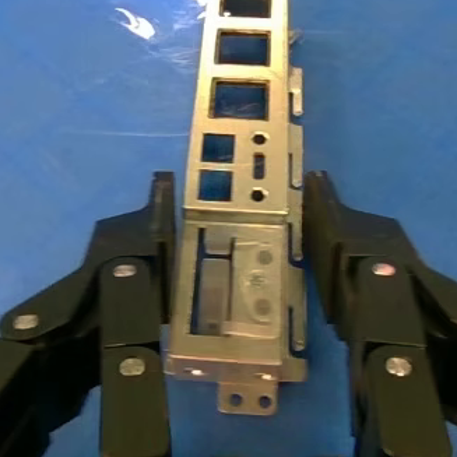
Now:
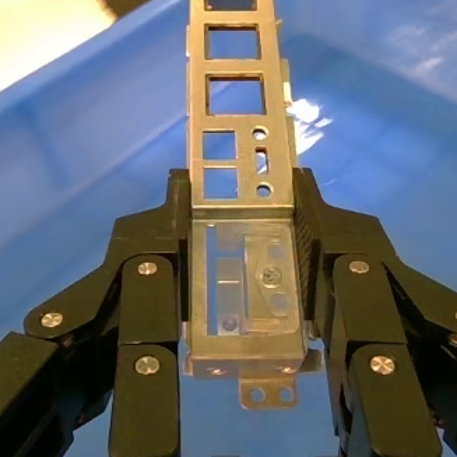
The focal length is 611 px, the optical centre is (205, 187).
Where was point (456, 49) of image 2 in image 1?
out of view
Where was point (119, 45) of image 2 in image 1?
out of view
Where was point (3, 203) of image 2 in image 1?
out of view
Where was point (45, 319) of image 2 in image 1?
on the gripper
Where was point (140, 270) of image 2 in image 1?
on the gripper
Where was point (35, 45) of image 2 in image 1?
out of view
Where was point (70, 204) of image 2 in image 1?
out of view
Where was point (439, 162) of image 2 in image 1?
out of view
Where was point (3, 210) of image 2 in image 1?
out of view
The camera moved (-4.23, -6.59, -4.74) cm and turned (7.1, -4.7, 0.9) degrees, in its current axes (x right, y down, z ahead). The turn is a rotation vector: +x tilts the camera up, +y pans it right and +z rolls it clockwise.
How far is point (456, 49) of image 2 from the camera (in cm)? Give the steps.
Same point in image 1: out of view, so can't triangulate
Depth ≈ 31.9 cm
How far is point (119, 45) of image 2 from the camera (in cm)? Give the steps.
Same point in image 1: out of view, so can't triangulate
Depth ≈ 28.5 cm
